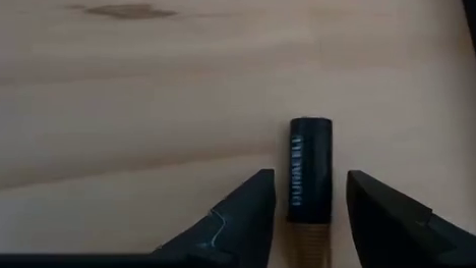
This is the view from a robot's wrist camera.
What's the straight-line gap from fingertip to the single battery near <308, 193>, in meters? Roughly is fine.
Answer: 0.01 meters.
